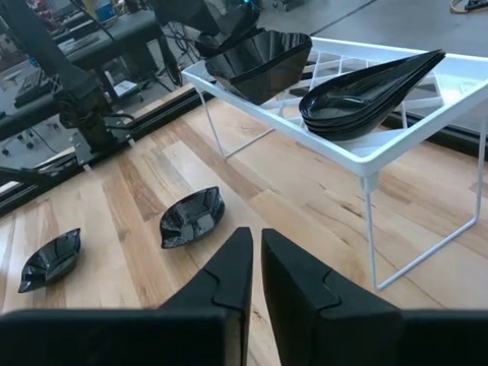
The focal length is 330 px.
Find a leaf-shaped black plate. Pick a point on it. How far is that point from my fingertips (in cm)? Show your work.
Where the fingertips would meet: pixel (256, 241), depth ≈ 10.9 cm
Leaf-shaped black plate: pixel (191, 218), depth ≈ 42.5 cm
Ahead = object depth - fingertip depth = 42.5 - 10.9 = 31.6 cm
Right of the fingertips ≈ -5.3 cm
Down from the fingertips ≈ 2.4 cm
Straight-line distance = √(ahead² + right² + down²) = √(31.6² + (-5.3)² + 2.4²) = 32.1 cm
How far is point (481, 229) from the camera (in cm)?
29.9
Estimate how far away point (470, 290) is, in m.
0.264
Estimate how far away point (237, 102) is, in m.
0.323
